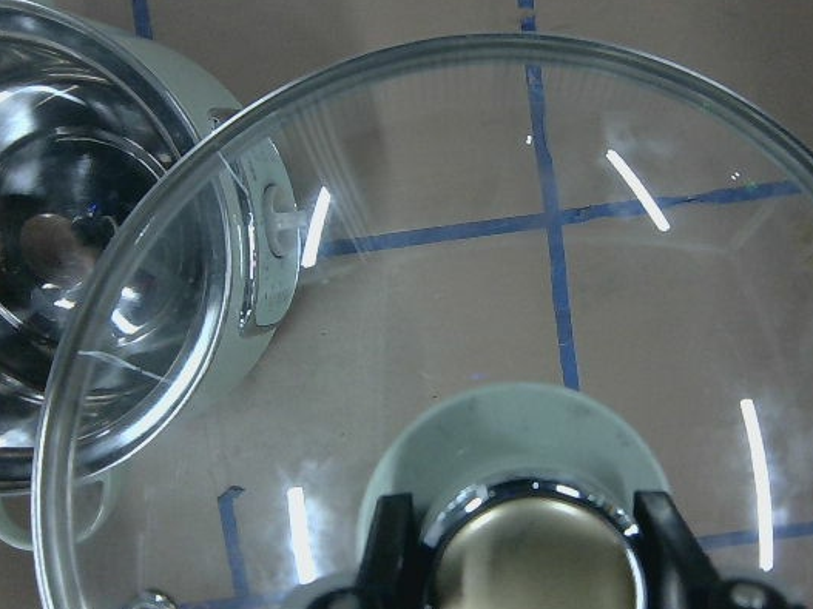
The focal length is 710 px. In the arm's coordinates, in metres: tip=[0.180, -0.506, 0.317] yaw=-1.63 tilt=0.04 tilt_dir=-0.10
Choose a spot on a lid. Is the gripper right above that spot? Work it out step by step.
Lid: at (491, 208)
Spot straight below the gripper: (523, 537)
Offset right in the picture ≈ 0.003 m
Offset up in the picture ≈ 0.084 m
Picture right, in the arm's axes = (cos(yaw), sin(yaw)) = (cos(-1.63), sin(-1.63)) = (-0.059, -0.998)
Picture up, in the arm's axes = (-sin(yaw), cos(yaw)) = (0.998, -0.059)
Move = offset right × picture right + offset up × picture up = 0.003 × (-0.059, -0.998) + 0.084 × (0.998, -0.059) = (0.084, -0.008) m
Goal = tip + move = (0.180, -0.506) + (0.084, -0.008) = (0.264, -0.514) m
Distance to move = √(0.084² + (-0.008)²) = 0.084 m
Lined up (within 0.02 m)? 0.084 ≥ 0.02, so no
